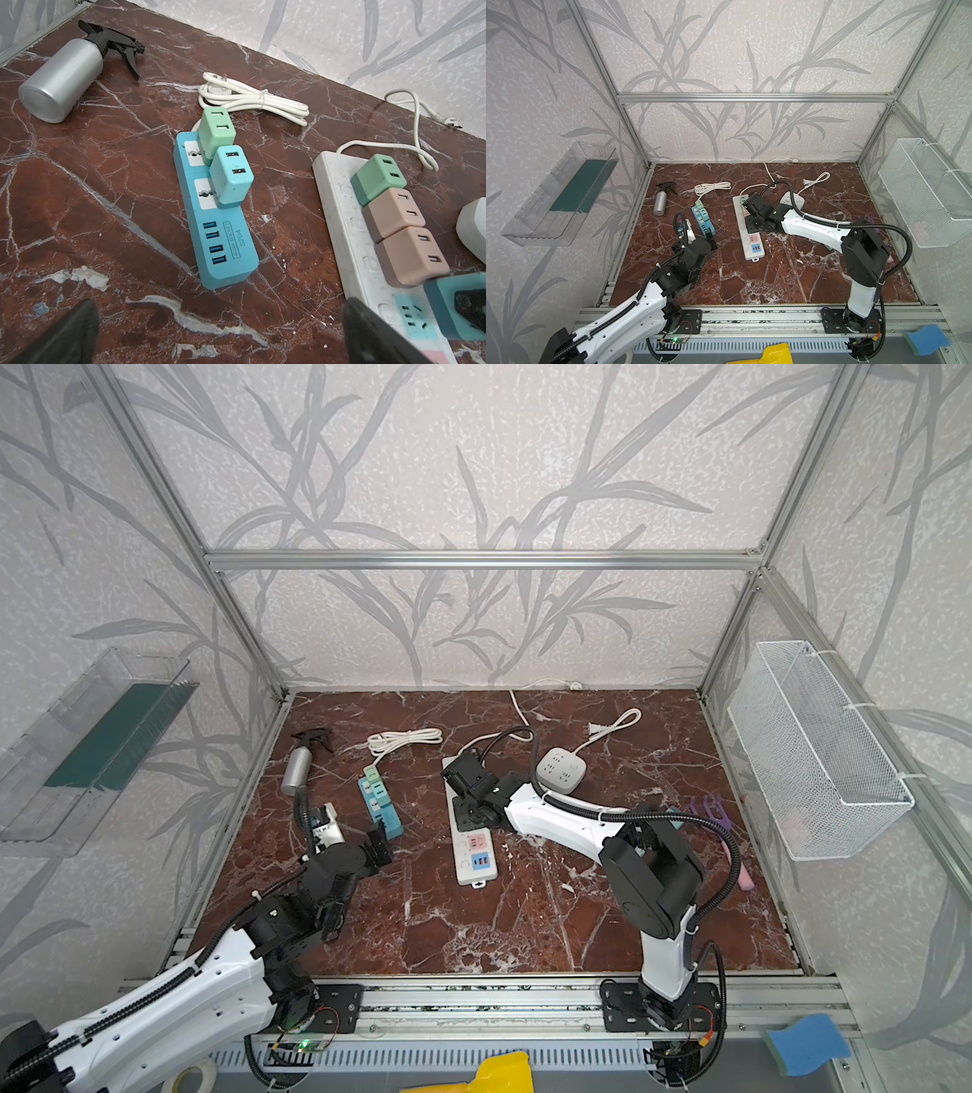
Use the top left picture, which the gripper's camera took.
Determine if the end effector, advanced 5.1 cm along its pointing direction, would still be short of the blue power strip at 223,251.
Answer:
Yes
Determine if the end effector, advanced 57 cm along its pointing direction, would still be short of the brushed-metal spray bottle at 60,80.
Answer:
No
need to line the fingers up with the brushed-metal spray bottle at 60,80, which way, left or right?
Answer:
Left
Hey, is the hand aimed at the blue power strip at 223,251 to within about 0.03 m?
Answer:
No
